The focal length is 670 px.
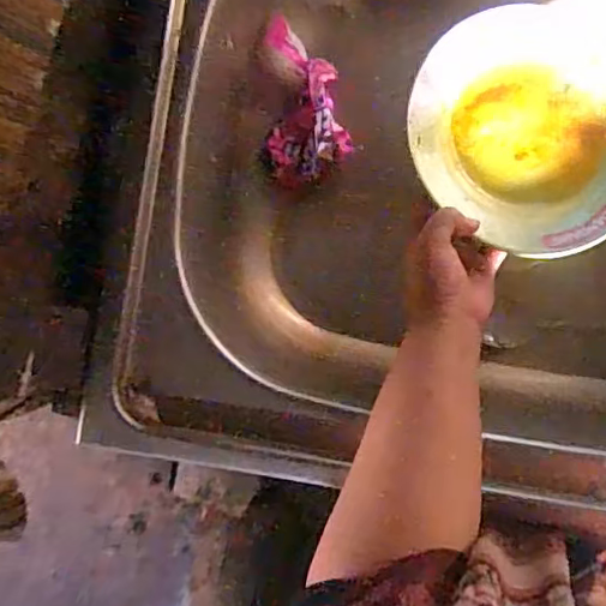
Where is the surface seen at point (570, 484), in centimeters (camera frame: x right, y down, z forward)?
(19.0, 12.7, 46.8)

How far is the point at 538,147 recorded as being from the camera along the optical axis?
52.4cm

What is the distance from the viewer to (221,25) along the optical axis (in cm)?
51.4

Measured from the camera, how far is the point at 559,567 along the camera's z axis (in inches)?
16.73

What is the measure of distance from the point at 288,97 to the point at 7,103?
0.843 ft

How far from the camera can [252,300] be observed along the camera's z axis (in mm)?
600

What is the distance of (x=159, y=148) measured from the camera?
0.509m

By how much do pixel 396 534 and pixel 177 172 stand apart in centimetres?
29.9

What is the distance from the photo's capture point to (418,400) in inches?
18.24

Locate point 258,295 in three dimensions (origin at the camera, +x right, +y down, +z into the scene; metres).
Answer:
(-0.035, -0.009, 0.606)

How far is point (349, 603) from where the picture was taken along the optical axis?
34.9 cm

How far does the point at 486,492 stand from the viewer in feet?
1.518

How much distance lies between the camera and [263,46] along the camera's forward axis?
56.9 centimetres

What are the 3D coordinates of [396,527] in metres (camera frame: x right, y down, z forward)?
(0.060, 0.135, 0.426)

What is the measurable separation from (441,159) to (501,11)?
17.5 cm

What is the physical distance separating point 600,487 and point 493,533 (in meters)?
0.092

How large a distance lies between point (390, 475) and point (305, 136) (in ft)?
1.074

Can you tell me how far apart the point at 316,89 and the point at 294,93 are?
22 millimetres
